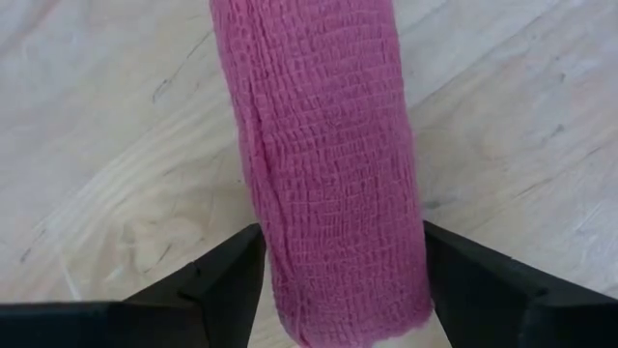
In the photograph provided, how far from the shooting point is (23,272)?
5.02 inches

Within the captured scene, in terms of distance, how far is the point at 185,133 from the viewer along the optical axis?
0.362 ft

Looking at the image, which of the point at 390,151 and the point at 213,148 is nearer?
the point at 390,151

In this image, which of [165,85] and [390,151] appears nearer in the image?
[390,151]

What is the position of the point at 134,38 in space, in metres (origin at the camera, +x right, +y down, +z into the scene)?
(-0.059, -0.046, 0.103)

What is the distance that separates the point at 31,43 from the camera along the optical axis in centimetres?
10.6

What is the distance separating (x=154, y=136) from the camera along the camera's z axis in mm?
111

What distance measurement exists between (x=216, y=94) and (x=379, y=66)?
56 millimetres

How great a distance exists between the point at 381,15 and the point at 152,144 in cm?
8.7

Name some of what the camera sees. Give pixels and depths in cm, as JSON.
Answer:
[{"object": "pink gauze roll", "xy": [323, 165], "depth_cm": 8.2}]

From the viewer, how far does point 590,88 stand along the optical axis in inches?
3.95

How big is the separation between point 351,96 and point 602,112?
0.088 m

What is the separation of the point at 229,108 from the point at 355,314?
3.03 inches

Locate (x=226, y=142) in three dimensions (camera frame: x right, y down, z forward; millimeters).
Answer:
(-30, -12, 110)

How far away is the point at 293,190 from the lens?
8.4 cm

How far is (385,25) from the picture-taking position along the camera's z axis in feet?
0.264

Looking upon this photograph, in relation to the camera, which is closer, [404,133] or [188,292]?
[188,292]

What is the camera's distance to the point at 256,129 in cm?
8.2
